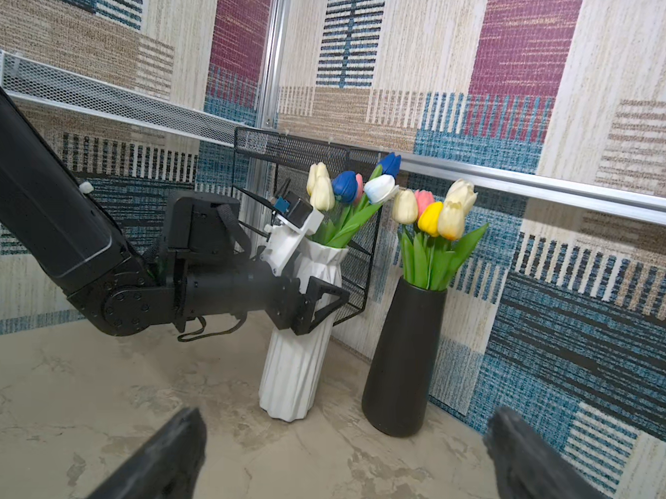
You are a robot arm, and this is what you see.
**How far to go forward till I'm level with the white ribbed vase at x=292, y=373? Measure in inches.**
10.9 in along the approach axis.

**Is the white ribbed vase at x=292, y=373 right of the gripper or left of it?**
I'd say left.

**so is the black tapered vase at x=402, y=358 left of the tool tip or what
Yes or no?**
No

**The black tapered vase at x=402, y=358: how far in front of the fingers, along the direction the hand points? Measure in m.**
It's 0.295 m.

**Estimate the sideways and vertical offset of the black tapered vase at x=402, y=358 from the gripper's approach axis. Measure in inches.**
Shift 3.3 in to the right and 10.7 in down.

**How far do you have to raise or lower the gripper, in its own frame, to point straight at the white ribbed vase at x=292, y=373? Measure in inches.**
The up/down offset of the white ribbed vase at x=292, y=373 from the tool axis, in the tool frame, is 10.9 in down.

